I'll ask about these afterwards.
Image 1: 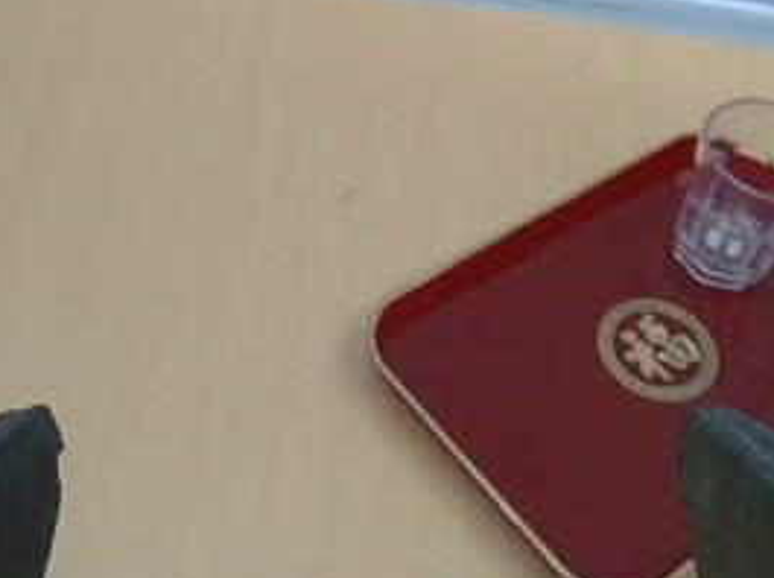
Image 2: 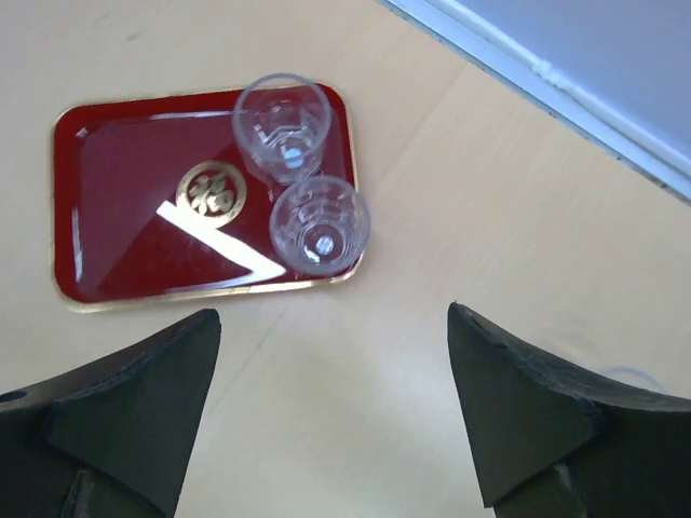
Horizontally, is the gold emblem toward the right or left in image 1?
Right

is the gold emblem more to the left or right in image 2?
Left

